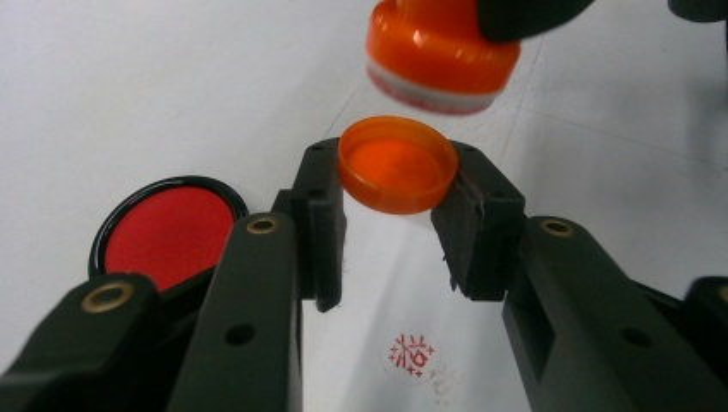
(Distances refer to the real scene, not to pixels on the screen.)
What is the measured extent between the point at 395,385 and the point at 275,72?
0.625 feet

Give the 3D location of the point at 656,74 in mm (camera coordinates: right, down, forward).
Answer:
(179, -81, 226)

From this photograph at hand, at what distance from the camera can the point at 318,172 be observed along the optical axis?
0.281 feet

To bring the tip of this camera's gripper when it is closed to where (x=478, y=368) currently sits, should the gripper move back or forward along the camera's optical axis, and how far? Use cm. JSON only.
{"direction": "forward", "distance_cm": 3.5}

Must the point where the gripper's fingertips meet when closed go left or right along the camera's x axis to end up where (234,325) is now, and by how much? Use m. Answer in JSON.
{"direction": "left", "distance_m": 0.022}

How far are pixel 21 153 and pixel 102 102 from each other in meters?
0.050

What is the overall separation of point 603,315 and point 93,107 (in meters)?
0.271

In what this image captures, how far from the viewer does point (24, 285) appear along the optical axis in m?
0.165

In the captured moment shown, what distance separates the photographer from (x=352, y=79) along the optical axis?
22.9 centimetres

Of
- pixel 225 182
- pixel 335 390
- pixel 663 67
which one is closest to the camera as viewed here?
pixel 335 390

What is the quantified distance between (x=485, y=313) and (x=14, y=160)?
0.840 feet

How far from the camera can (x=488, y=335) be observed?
0.149 meters

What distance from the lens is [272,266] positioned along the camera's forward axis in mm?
62

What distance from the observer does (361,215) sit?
7.05 inches

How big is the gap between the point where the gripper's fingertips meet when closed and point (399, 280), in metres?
0.066

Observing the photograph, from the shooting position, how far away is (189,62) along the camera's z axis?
9.49 inches

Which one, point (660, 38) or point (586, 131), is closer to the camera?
point (586, 131)

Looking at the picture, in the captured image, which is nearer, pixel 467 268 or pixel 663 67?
pixel 467 268

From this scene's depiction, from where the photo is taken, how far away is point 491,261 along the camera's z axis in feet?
0.266

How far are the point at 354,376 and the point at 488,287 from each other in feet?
0.266

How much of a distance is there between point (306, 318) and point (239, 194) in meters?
0.065

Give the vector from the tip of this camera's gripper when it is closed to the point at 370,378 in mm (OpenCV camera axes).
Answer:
(-2, 70, 34)

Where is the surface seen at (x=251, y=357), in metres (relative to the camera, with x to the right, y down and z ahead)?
(-0.014, 0.018, 0.045)

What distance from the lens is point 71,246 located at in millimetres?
174

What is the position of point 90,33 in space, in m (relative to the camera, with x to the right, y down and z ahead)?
(-0.194, -0.122, 0.261)

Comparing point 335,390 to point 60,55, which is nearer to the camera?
point 335,390

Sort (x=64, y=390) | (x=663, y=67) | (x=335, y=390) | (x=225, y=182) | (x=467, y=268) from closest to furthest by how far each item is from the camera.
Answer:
(x=64, y=390)
(x=467, y=268)
(x=335, y=390)
(x=225, y=182)
(x=663, y=67)
